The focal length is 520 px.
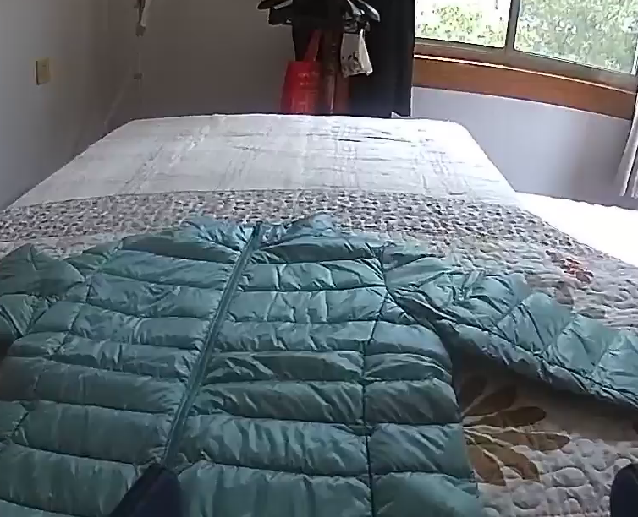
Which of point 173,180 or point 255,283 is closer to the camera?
point 255,283

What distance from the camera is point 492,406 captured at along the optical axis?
414mm

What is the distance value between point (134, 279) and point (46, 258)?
0.413 feet

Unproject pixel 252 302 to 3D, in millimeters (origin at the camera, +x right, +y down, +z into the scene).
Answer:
(-70, 44, 537)

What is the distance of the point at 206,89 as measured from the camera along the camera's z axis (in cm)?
222.9

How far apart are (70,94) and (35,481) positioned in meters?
2.019

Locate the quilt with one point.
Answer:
[605, 473]

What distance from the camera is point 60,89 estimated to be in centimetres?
186.0

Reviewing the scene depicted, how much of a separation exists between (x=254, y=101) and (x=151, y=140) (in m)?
1.060

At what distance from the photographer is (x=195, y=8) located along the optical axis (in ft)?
6.800

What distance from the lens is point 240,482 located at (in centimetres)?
32.6

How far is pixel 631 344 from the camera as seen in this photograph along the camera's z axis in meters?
0.461

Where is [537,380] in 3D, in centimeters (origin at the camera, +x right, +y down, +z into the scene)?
(20.4, 11.2, 44.2)

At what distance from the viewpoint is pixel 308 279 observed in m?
0.573

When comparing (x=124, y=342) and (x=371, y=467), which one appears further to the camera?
(x=124, y=342)

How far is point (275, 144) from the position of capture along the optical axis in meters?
1.203

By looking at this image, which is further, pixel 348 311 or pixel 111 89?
pixel 111 89

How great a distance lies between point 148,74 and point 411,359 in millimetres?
2179
